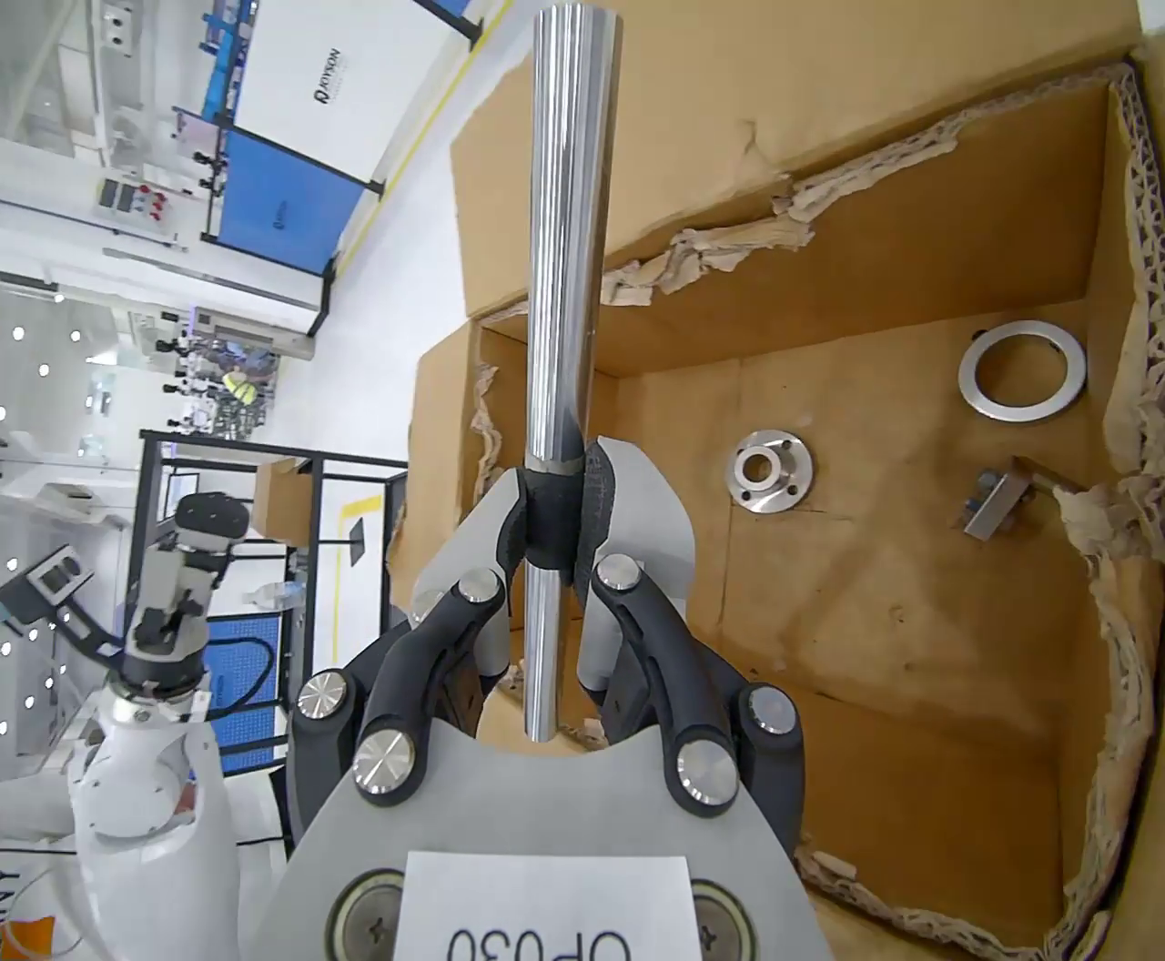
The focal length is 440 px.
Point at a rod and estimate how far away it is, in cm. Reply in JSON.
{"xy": [570, 227], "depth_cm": 8.3}
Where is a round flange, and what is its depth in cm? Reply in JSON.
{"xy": [767, 470], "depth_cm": 29.0}
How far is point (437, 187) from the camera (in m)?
2.52
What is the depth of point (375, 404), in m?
2.88
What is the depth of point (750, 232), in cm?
16.9
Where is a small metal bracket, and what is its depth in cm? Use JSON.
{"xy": [997, 501], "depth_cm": 19.3}
